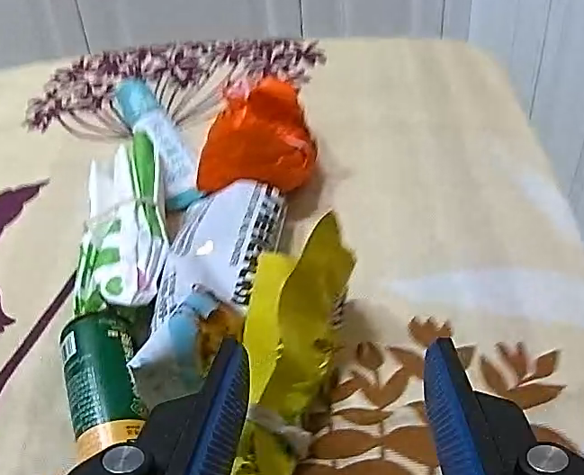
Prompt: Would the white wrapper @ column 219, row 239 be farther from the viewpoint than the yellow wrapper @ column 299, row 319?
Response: Yes.

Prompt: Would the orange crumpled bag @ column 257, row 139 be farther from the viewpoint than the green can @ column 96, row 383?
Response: Yes.

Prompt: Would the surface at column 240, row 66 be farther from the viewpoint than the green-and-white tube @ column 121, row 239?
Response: Yes.

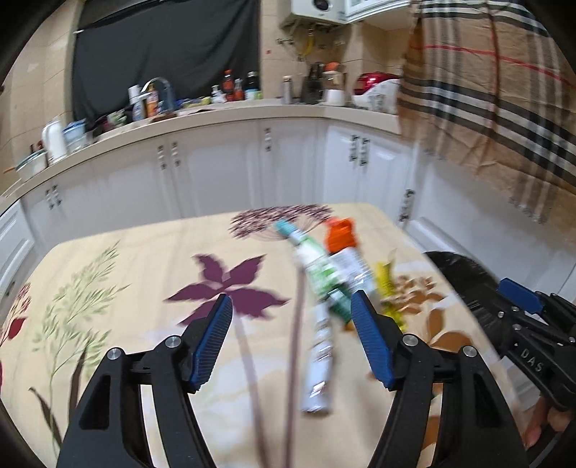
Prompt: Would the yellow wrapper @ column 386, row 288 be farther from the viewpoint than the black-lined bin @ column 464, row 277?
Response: No.

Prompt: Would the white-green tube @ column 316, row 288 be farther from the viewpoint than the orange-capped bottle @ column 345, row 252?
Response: No.

